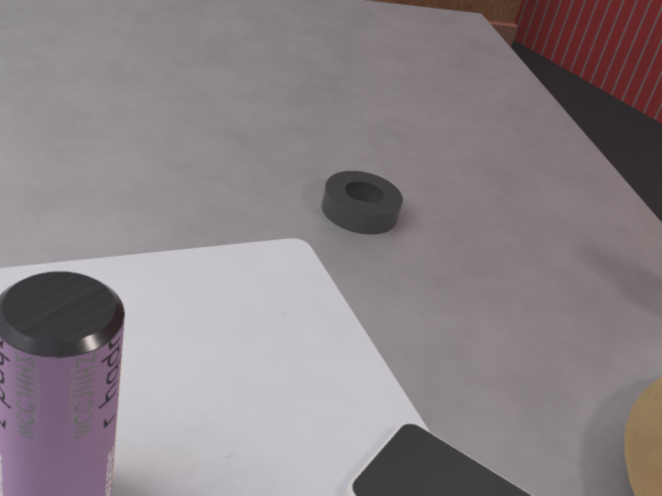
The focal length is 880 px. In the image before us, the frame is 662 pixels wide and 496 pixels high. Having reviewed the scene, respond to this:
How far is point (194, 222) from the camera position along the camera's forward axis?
2.177 ft

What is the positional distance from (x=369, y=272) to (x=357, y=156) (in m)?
0.169

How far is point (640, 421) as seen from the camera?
1.796ft

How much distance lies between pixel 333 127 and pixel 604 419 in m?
0.385

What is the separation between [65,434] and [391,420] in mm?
220

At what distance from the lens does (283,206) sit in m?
0.705

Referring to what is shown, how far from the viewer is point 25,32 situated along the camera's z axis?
0.860m

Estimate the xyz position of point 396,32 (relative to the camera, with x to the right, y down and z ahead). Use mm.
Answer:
(79, -259, 1053)

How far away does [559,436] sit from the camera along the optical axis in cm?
55.4

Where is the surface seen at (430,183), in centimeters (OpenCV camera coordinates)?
(8.9, -5.8, 78.0)

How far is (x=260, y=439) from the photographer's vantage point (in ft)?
1.661

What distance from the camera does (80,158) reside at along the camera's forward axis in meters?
0.703

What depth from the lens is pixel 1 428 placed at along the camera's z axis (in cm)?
38.7

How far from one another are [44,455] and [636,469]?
13.11 inches

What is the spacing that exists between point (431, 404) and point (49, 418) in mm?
260

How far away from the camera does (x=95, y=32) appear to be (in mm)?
891

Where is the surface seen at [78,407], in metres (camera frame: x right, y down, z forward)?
(-0.106, 0.067, 0.373)
